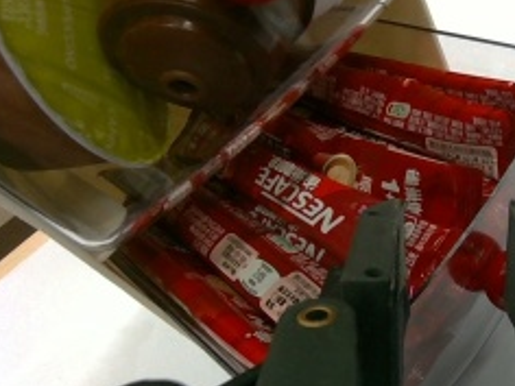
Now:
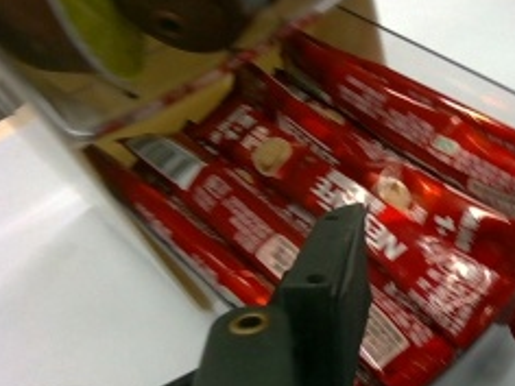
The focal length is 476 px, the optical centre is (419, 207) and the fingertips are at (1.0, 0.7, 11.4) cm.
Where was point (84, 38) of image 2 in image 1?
[77, 126]
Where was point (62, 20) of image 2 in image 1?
[45, 111]
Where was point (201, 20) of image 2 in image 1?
[217, 71]
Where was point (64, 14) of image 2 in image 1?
[43, 102]
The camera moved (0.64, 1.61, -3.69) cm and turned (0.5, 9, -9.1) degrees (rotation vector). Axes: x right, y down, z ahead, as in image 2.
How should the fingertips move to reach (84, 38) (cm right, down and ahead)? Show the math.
In image 1: (77, 126)
Lens distortion: small
Without the rotation = (77, 126) rotated by (-0.5, -9, 9.1) degrees = (-30, 53)
Parallax in x = -30 − 84 = -114 px
Pixels from centre = -30 − 419 = -449 px
Depth = (focal length × move right − pixels from centre × move ahead) / parallax = (476 × 0.64 − (-449) × (-3.69)) / (-114) = (304.64 − 1656.81) / (-114) = -1352.17 / (-114) = 11.9 cm
Right of the camera = (x − centre x) × depth / focal length = (84 − 419) × 11.9 / 476 = -8.4 cm
Down from the camera = (y − centre y) × depth / focal length = (38 − 207) × 11.9 / 476 = -4.2 cm
From the fingertips = (right, down, depth) − fingertips = (-8.4, -4.2, 11.9) − (1.0, 0.7, 11.4) = (-9.4, -4.9, 0.5) cm
Between the fingers? no
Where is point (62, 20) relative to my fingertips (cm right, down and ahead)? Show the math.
In image 1: (45, 111)
Lens distortion: small
Without the rotation = (45, 111) rotated by (-0.5, -9, 9.1) degrees = (-68, 28)
Parallax in x = -68 − 62 = -130 px
Pixels from centre = -68 − 419 = -487 px
Depth = (focal length × move right − pixels from centre × move ahead) / parallax = (476 × 0.64 − (-487) × (-3.69)) / (-130) = (304.64 − 1797.03) / (-130) = -1492.39 / (-130) = 11.5 cm
Right of the camera = (x − centre x) × depth / focal length = (62 − 419) × 11.5 / 476 = -8.6 cm
Down from the camera = (y − centre y) × depth / focal length = (20 − 207) × 11.5 / 476 = -4.5 cm
From the fingertips = (right, down, depth) − fingertips = (-8.6, -4.5, 11.5) − (1.0, 0.7, 11.4) = (-9.6, -5.2, 0.1) cm
Between the fingers? no
